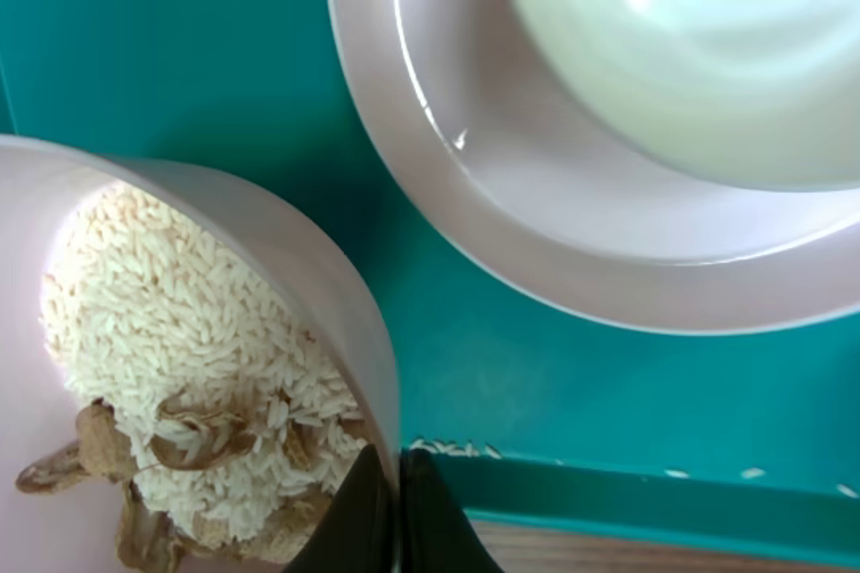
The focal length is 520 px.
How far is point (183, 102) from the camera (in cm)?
16.2
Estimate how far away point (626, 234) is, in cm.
14.6
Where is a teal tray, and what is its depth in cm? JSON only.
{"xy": [198, 80], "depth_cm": 15.9}
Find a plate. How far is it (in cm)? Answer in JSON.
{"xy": [658, 252], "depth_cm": 14.6}
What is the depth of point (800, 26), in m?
0.122
